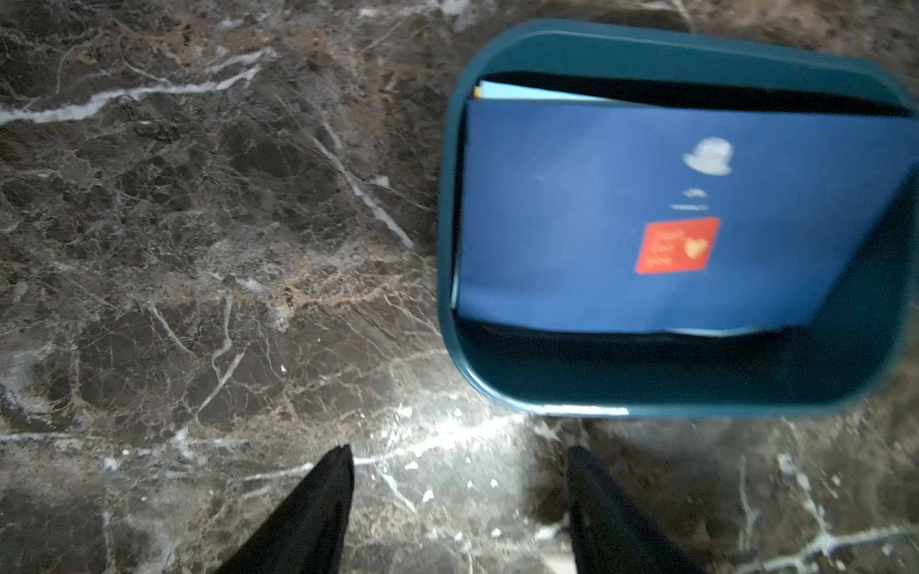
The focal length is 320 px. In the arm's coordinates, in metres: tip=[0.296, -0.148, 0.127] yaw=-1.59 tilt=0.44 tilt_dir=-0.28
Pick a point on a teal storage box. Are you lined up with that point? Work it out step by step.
Teal storage box: at (796, 371)
Going straight down, the gripper lands at: (431, 353)
Offset right in the image ≈ 0.197 m
Offset up in the image ≈ -0.003 m
Image right, in the arm's axes = (cos(yaw), sin(yaw)) = (cos(-1.59), sin(-1.59)) = (-0.019, -1.000)
Image up, in the arm's axes = (-sin(yaw), cos(yaw)) = (1.000, -0.019)
Move = offset right × image right + offset up × image up = 0.197 × (-0.019, -1.000) + (-0.003) × (1.000, -0.019) = (-0.007, -0.197) m
Target = tip + move = (0.296, -0.148) + (-0.007, -0.197) = (0.289, -0.345) m
Length of the move = √((-0.007)² + (-0.197)²) = 0.197 m
Lined up (within 0.02 m)? 0.197 ≥ 0.02, so no
